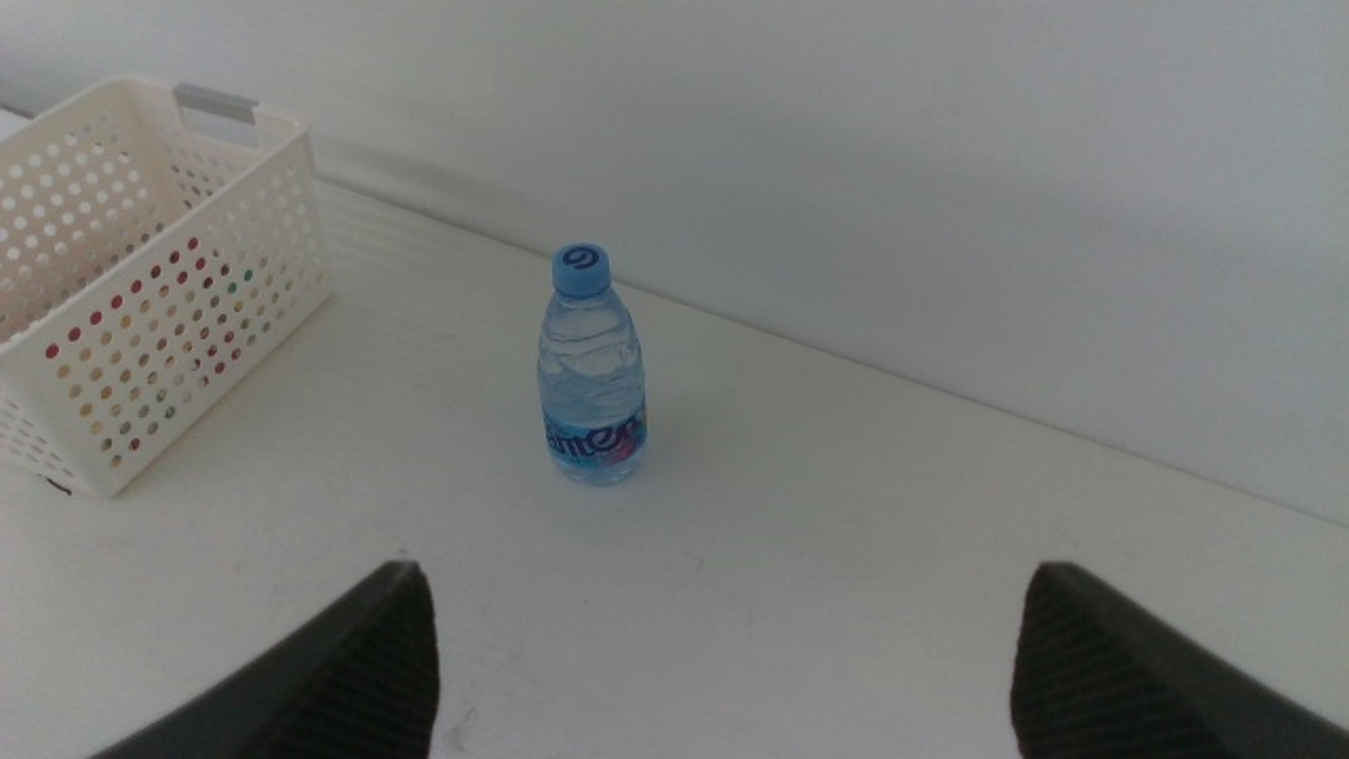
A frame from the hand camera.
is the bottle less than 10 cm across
Yes.
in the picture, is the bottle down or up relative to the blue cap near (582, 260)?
Down.
